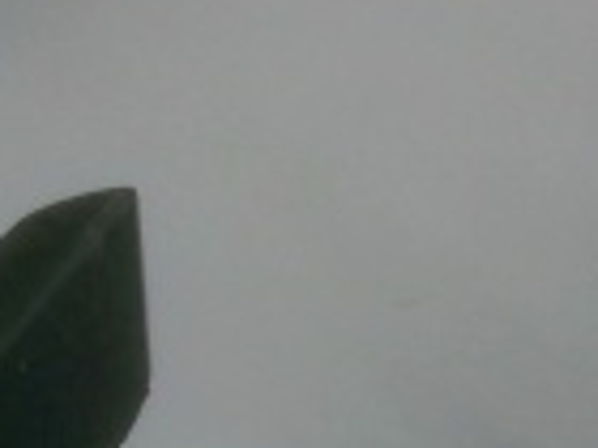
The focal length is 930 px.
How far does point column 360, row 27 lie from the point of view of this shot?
0.300 metres
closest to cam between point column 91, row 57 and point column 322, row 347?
Point column 322, row 347
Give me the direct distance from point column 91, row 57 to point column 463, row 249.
0.145 metres
